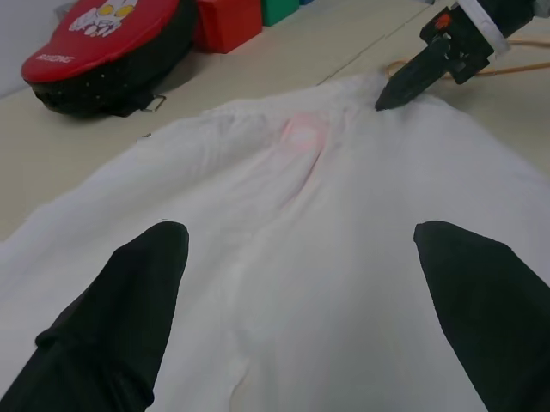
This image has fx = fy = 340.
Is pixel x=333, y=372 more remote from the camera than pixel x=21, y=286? no
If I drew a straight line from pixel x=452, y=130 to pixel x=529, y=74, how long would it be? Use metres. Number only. 0.174
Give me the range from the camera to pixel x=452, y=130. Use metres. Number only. 0.294
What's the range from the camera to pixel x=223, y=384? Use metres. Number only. 0.178
